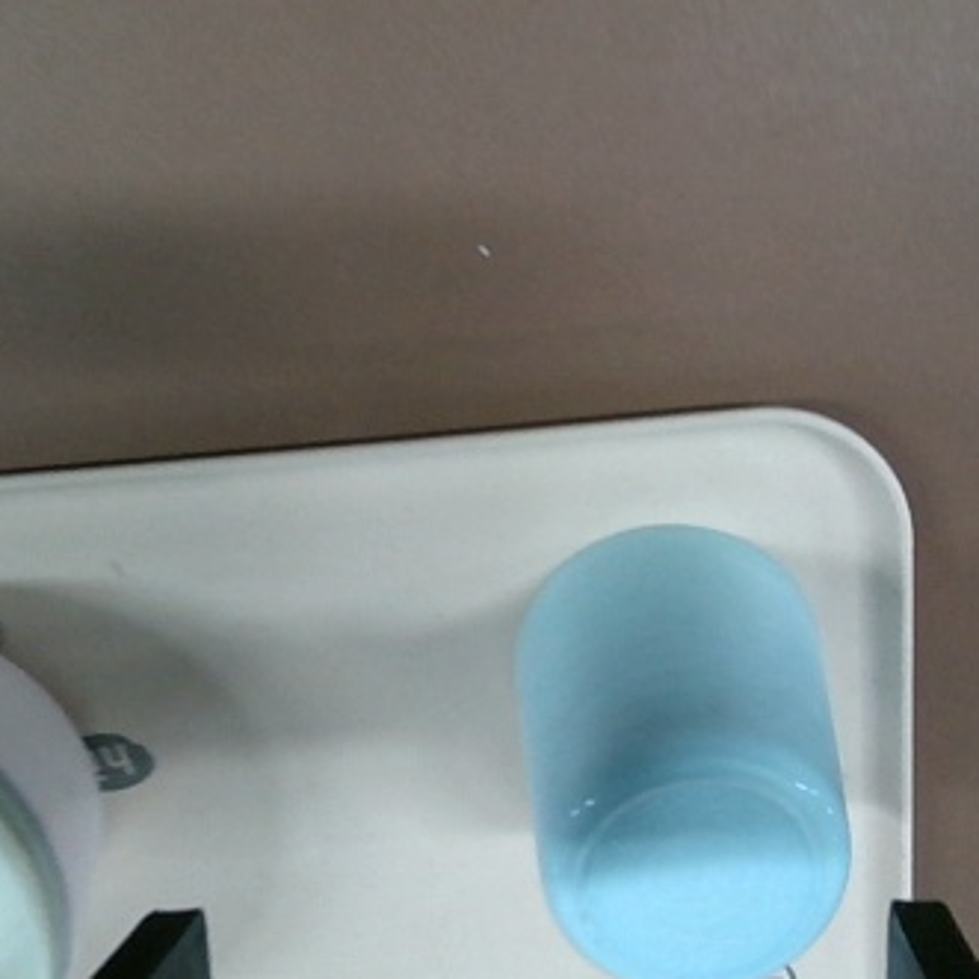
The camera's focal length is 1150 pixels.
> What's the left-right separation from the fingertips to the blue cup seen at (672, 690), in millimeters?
Right 19 millimeters.
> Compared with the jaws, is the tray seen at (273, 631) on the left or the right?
Left.
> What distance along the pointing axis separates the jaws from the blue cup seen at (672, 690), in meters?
0.049 meters.
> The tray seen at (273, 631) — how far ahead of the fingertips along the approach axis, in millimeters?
114 millimeters.
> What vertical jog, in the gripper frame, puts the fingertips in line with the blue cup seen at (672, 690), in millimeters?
Up 22 millimeters.
